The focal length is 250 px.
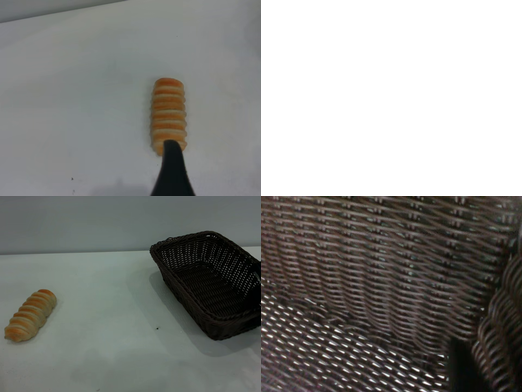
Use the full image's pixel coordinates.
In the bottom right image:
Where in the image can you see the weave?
[366,289]

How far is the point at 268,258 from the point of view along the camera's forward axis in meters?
0.237

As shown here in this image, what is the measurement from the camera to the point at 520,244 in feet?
0.467

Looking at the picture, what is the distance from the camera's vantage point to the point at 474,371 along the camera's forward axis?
96 mm

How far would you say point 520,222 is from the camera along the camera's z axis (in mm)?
136

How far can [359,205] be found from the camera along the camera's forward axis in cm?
17.6

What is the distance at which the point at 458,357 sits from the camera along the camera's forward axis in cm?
10.6
